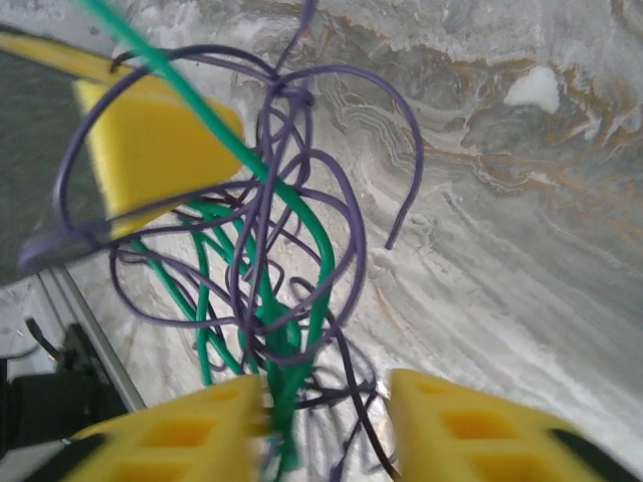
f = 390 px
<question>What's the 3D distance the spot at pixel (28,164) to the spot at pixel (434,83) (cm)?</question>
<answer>16.7</answer>
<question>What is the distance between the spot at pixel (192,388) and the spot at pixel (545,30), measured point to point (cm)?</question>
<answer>29.2</answer>
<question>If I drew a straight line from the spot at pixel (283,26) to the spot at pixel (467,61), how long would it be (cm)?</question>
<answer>14.8</answer>
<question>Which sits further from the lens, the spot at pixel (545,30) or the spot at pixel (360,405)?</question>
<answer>spot at pixel (360,405)</answer>
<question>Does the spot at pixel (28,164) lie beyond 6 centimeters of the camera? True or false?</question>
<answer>True</answer>
